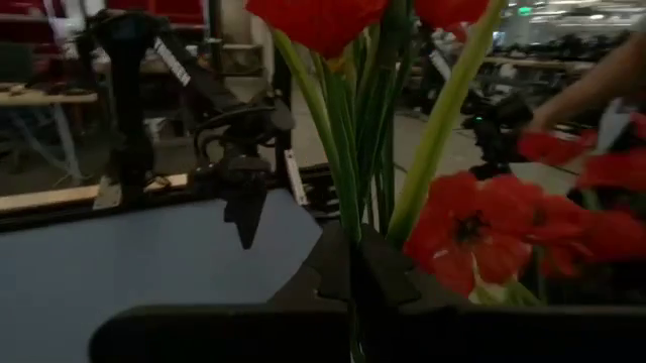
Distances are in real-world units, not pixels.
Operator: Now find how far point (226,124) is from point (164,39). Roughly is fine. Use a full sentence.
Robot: The 3D distance between point (164,39) and point (226,124) comes to 0.20 m.
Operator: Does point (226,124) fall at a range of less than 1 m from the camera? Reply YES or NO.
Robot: YES
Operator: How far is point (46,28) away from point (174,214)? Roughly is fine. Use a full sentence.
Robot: The 3D distance between point (46,28) and point (174,214) comes to 4.25 m.
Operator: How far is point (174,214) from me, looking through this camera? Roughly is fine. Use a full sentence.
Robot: The camera is separated from point (174,214) by 0.76 m.
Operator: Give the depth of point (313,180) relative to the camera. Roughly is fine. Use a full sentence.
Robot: The camera sees point (313,180) at a depth of 0.96 m.
